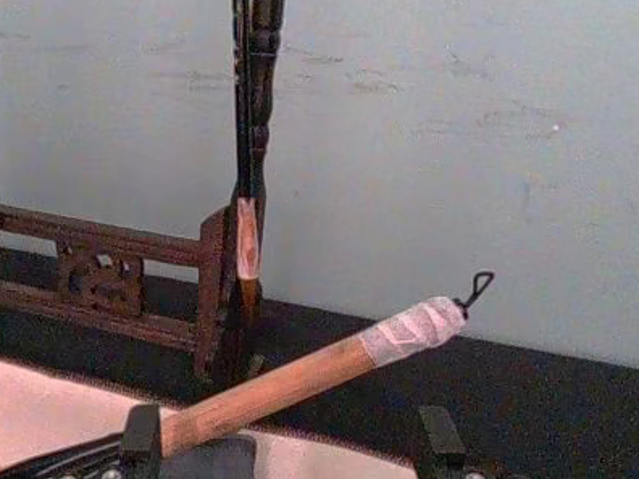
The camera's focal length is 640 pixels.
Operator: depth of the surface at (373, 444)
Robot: 34.8 centimetres
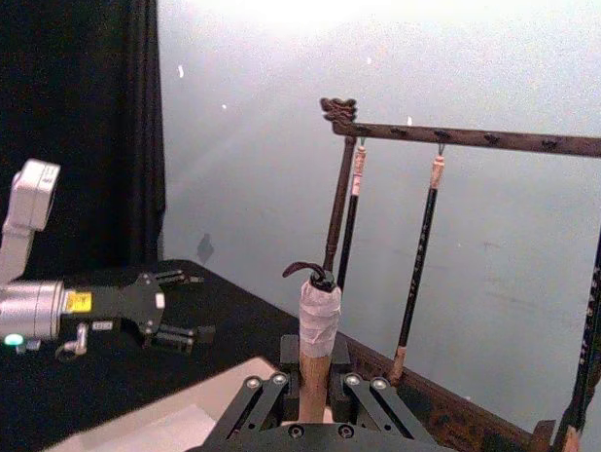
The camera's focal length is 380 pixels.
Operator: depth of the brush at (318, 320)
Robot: 12.9 centimetres
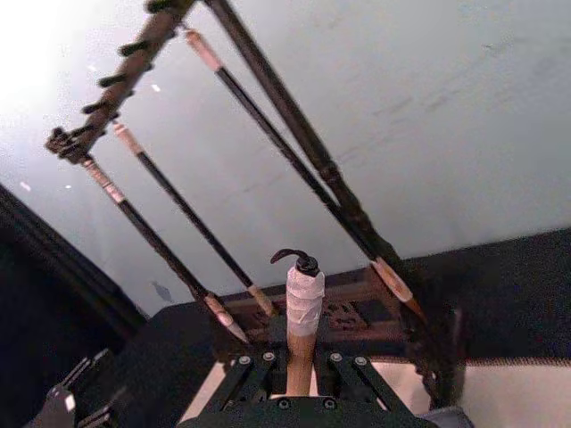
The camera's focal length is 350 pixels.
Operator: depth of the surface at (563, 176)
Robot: 31.1 centimetres
